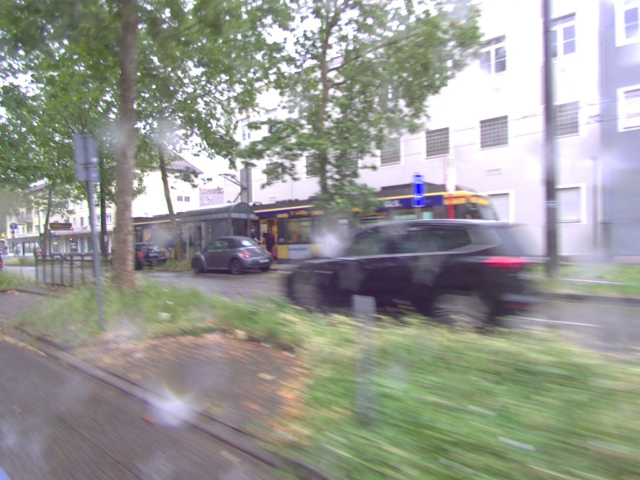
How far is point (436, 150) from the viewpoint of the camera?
78.2 feet

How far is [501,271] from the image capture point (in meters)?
5.63

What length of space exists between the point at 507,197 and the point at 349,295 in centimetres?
1720

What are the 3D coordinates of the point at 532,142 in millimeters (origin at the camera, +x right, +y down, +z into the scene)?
(10223, -4561, 20601)

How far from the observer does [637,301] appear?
852cm

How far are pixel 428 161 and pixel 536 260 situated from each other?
63.3 ft

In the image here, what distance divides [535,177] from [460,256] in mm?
17117

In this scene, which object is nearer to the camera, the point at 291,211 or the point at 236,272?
the point at 236,272

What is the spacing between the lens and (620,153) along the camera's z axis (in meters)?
18.5

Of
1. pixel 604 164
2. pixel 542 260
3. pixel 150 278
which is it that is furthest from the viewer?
pixel 604 164

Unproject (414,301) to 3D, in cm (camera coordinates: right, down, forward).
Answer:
(141, 90, 629)

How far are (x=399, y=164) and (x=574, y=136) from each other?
875 cm

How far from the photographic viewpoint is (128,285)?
6823 mm

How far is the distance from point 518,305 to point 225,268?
1276 centimetres

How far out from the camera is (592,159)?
19145 millimetres

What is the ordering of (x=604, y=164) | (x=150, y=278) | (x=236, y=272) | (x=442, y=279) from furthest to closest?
(x=604, y=164) → (x=236, y=272) → (x=150, y=278) → (x=442, y=279)

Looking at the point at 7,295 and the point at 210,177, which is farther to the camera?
the point at 210,177

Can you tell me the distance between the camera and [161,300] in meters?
7.11

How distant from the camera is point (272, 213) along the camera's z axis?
20579 mm

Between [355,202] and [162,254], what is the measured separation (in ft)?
23.5

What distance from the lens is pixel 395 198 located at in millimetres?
16437

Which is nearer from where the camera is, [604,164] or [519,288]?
[519,288]

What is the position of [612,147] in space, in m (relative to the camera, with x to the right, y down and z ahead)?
(12.66, -3.90, 18.66)
